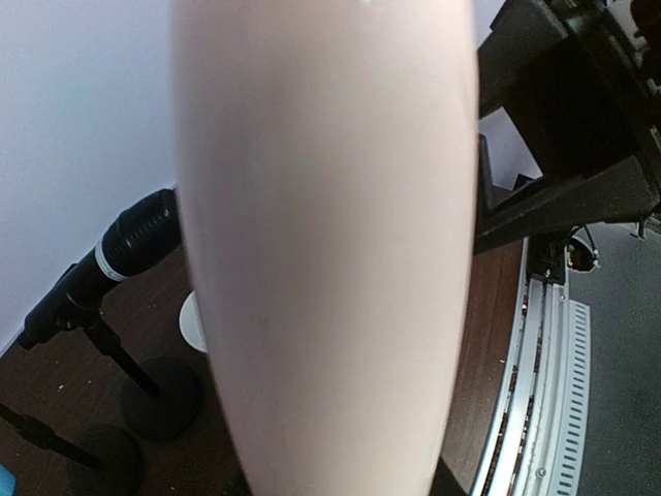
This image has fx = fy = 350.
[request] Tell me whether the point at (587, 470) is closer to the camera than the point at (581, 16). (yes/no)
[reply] No.
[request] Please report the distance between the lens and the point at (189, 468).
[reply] 0.314 metres from the camera.
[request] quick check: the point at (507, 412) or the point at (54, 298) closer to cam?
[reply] That would be the point at (54, 298).
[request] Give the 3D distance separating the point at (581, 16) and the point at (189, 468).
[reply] About 0.460 metres, straight-line.
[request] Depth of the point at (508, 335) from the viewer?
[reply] Maybe 0.431 metres.
